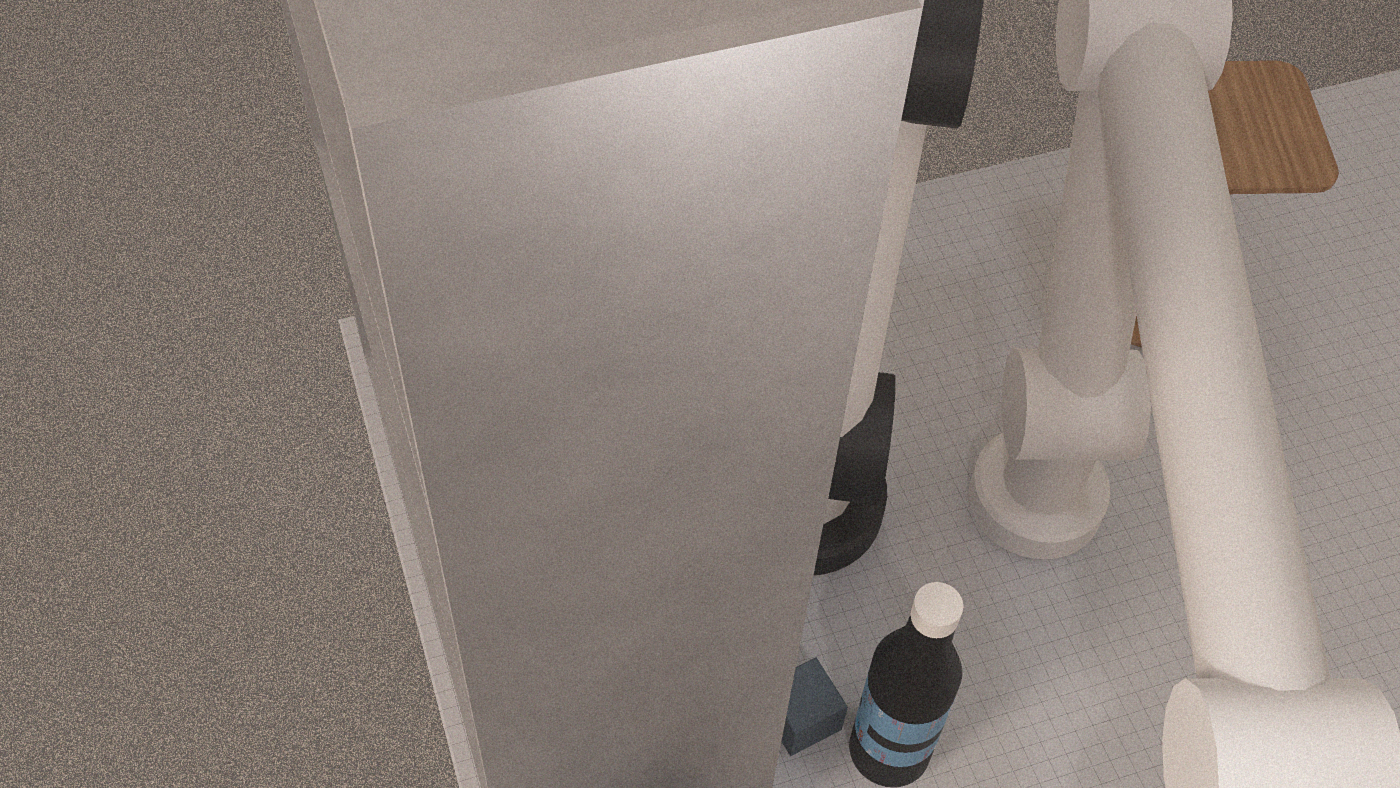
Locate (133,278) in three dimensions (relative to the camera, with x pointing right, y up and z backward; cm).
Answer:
(-90.3, 18.4, -257.5)

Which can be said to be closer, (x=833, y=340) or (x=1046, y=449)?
(x=833, y=340)

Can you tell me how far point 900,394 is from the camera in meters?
1.360

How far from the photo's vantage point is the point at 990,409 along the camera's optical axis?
1.354 metres

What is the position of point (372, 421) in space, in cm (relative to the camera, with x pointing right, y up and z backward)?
(-26.9, -2.3, -132.7)

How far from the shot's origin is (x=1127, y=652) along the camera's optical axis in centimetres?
123.2

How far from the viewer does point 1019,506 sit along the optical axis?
1261mm

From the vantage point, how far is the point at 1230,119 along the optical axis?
1.230m

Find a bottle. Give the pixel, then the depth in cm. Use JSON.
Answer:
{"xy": [909, 691], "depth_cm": 104.3}

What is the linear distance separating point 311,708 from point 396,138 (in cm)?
182.0

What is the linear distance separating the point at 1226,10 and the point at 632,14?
2.009 feet

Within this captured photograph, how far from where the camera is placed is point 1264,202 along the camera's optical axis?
1496 mm

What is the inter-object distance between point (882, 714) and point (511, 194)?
0.653 m

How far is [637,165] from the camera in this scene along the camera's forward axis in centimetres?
52.3

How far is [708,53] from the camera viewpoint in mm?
493

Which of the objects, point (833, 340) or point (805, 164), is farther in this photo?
point (833, 340)

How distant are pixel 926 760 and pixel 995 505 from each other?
220mm

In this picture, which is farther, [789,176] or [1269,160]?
[1269,160]
